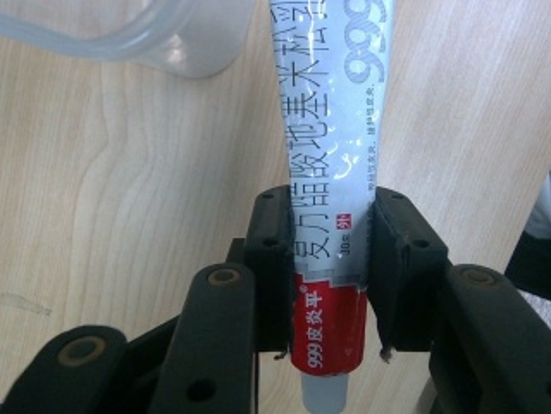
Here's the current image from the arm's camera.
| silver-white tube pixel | (326, 130) |
